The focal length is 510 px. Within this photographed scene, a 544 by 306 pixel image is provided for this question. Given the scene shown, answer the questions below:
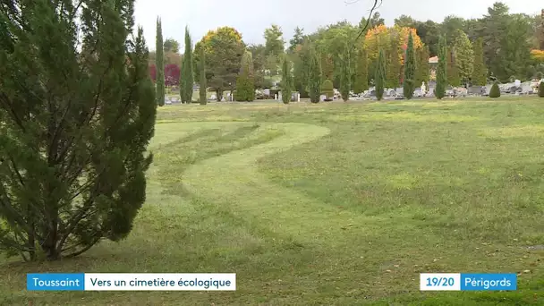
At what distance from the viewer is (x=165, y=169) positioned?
46.2 ft

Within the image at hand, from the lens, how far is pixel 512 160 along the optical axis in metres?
12.8

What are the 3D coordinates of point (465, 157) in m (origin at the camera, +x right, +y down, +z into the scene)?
(5.22, 0.13, 13.66)

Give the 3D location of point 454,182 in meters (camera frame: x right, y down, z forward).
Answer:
(3.80, 0.60, 10.54)

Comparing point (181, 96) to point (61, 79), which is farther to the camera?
point (181, 96)

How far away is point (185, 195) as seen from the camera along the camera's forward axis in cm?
1078

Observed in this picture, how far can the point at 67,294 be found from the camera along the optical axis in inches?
197

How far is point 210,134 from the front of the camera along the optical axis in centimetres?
2234

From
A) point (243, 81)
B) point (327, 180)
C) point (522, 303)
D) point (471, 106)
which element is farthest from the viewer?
point (243, 81)

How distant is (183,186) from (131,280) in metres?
6.53

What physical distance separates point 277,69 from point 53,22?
5958cm

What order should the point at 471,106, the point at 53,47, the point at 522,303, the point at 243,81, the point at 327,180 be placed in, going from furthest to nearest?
the point at 243,81
the point at 471,106
the point at 327,180
the point at 53,47
the point at 522,303

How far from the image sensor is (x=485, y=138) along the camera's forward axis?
698 inches

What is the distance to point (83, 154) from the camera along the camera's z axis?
5680mm

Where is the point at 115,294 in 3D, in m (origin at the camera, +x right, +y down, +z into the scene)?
(-1.54, 1.40, 4.99)

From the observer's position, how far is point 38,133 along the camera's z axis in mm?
5438

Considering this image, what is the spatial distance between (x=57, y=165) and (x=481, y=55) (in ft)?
157

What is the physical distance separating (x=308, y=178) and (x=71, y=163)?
22.4ft

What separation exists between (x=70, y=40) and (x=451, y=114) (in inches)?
941

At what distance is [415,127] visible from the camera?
22.1 m

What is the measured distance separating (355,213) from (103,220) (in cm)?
431

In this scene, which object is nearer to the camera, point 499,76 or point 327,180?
point 327,180

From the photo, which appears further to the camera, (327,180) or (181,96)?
(181,96)
